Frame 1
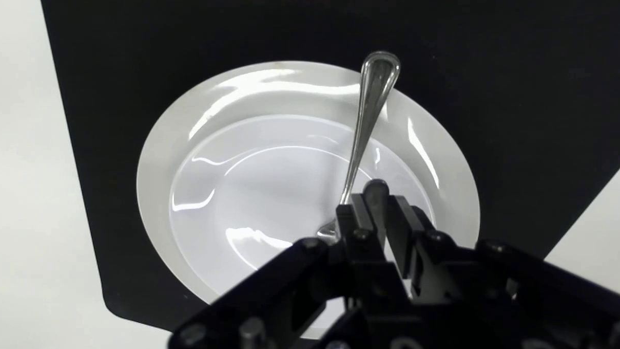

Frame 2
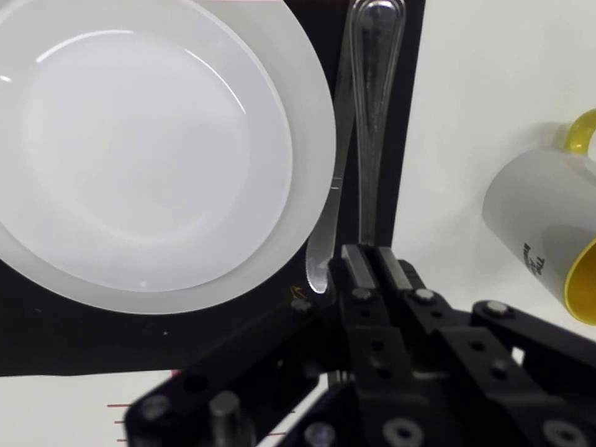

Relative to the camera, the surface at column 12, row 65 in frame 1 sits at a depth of 269 mm.
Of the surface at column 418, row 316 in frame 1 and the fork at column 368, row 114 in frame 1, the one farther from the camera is the fork at column 368, row 114 in frame 1.
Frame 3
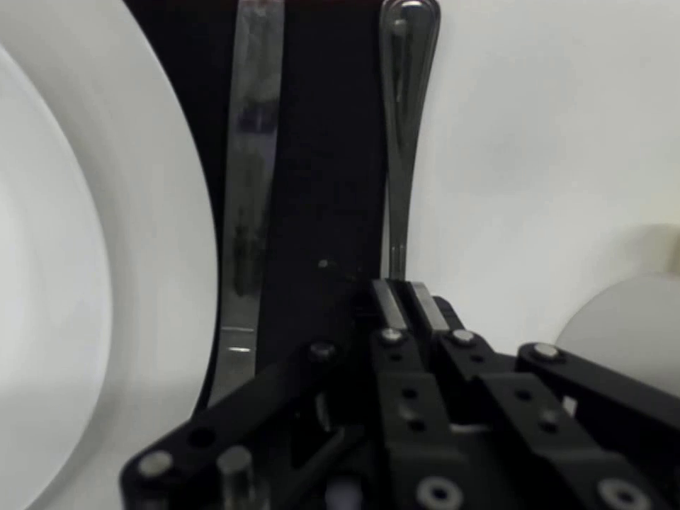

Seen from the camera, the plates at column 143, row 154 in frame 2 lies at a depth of 286 mm.
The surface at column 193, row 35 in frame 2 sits 248 mm from the camera.
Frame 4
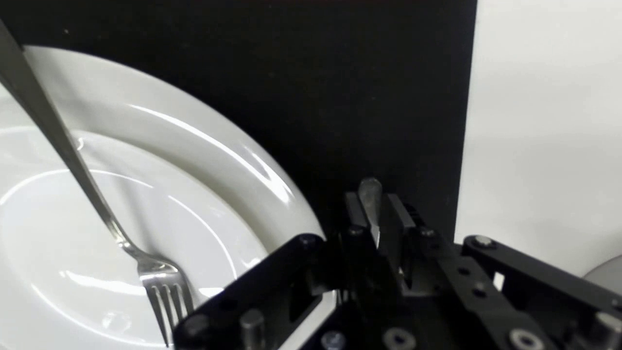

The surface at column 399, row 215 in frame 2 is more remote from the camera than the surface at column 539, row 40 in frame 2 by 52 mm.
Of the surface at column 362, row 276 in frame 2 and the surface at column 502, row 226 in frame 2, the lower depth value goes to the surface at column 362, row 276 in frame 2.
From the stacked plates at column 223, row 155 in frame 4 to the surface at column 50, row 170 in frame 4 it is 90 mm.
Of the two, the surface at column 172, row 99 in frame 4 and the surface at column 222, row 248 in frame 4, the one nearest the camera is the surface at column 172, row 99 in frame 4.
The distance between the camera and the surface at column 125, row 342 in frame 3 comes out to 152 mm.
